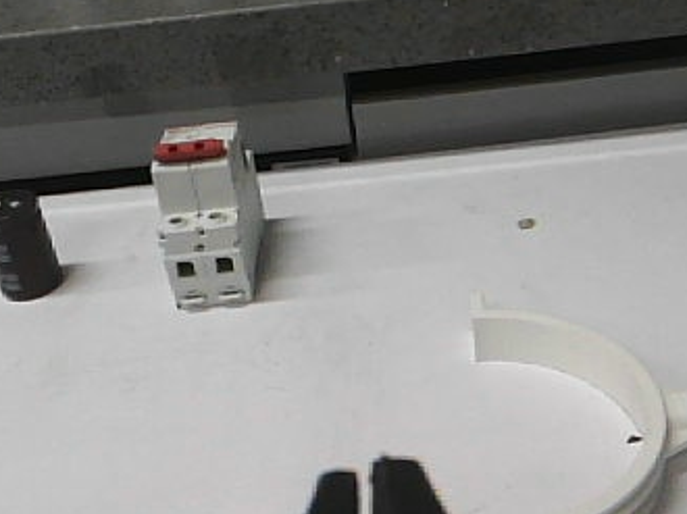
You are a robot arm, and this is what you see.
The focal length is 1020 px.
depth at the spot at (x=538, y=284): 45.6cm
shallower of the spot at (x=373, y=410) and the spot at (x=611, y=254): The spot at (x=373, y=410)
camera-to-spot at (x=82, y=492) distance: 37.8cm
